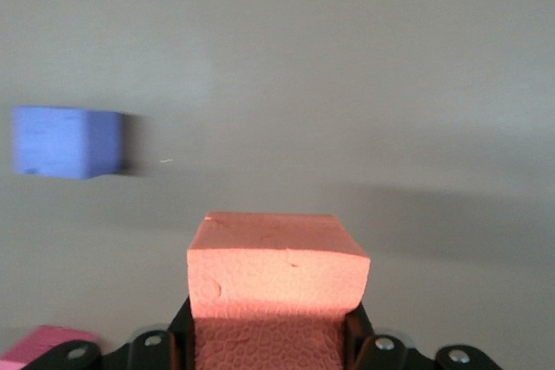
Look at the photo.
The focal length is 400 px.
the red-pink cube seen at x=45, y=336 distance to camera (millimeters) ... 407
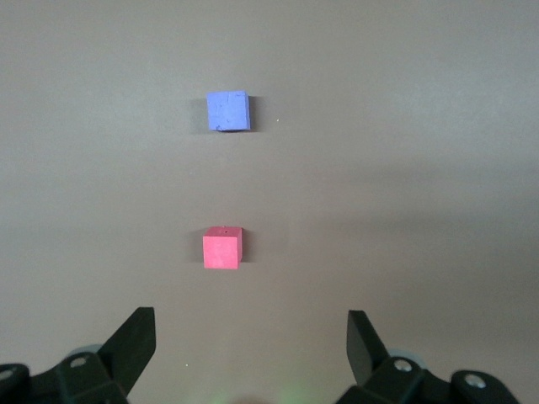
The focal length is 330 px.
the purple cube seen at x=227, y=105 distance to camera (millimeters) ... 519
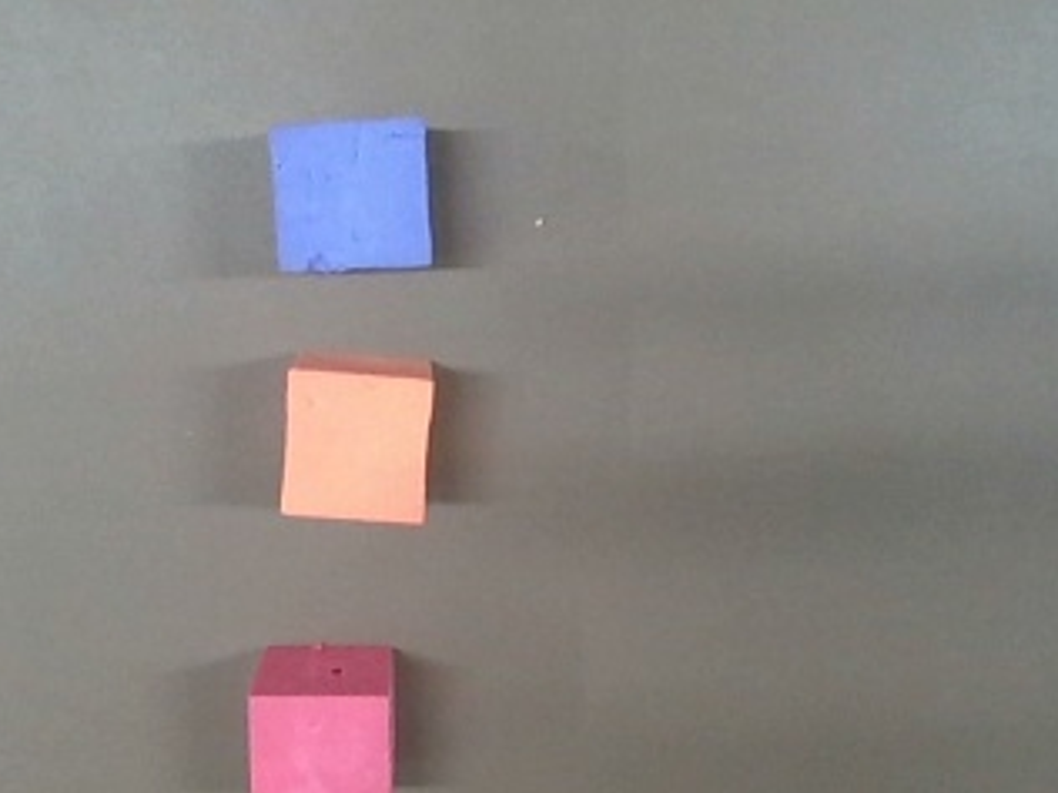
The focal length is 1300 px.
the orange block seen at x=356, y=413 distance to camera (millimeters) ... 529
